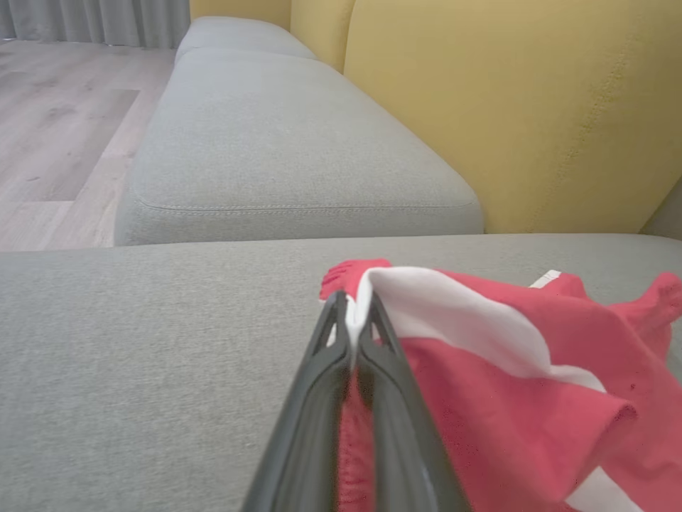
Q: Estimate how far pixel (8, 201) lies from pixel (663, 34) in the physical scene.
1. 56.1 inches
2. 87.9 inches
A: 1. 56.1 inches
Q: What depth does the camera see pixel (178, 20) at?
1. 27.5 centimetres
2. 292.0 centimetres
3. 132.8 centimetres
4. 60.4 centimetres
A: 2. 292.0 centimetres
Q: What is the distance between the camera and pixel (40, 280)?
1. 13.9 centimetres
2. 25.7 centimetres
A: 2. 25.7 centimetres
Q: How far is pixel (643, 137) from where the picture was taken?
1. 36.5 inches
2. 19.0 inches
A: 2. 19.0 inches
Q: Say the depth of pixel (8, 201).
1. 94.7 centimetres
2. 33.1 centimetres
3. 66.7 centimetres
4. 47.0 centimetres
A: 1. 94.7 centimetres
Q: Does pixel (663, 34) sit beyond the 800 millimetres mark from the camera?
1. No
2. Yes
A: 1. No
